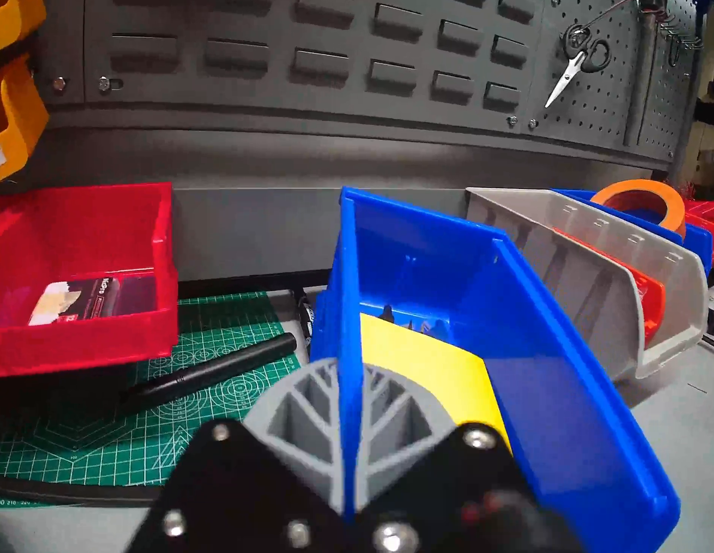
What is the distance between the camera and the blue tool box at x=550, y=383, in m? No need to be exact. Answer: roughly 0.15 meters
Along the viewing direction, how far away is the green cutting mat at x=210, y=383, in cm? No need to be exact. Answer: roughly 30 centimeters
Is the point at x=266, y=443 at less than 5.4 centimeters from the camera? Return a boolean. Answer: false
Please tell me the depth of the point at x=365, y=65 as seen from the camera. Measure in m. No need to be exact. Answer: roughly 0.33 meters
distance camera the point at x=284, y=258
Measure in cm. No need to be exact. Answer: roughly 34 centimeters
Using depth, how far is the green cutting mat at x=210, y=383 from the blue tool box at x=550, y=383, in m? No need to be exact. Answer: roughly 0.26 meters
